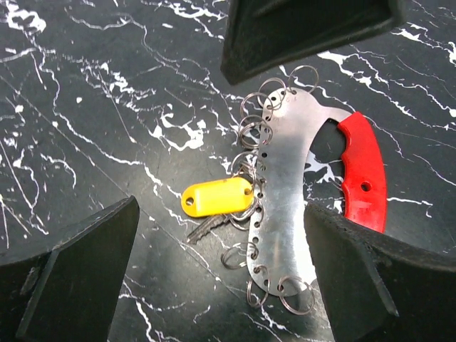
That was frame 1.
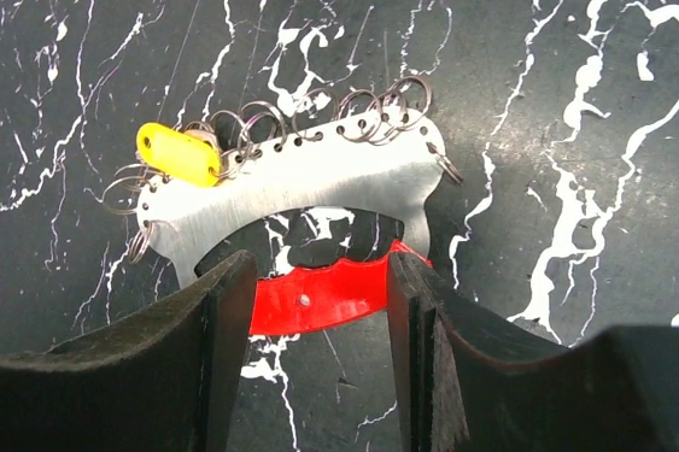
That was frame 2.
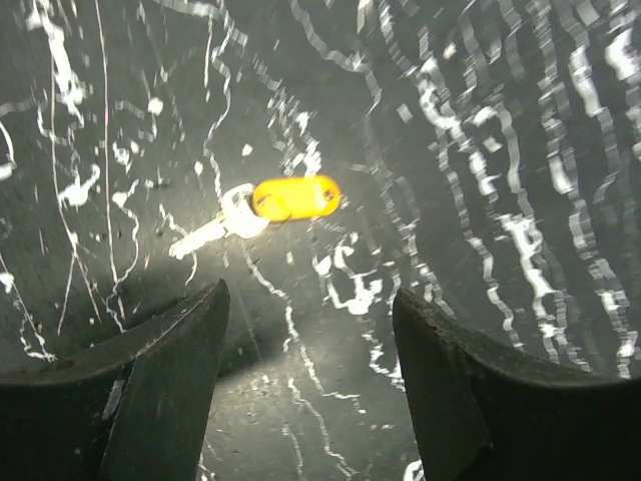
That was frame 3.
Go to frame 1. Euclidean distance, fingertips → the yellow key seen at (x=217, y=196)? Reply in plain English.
The gap is 3.2 cm.
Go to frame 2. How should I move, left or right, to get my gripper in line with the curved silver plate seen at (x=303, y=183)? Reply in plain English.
Looks like left.
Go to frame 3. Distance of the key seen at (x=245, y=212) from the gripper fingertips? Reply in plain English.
It measures 7.1 cm.
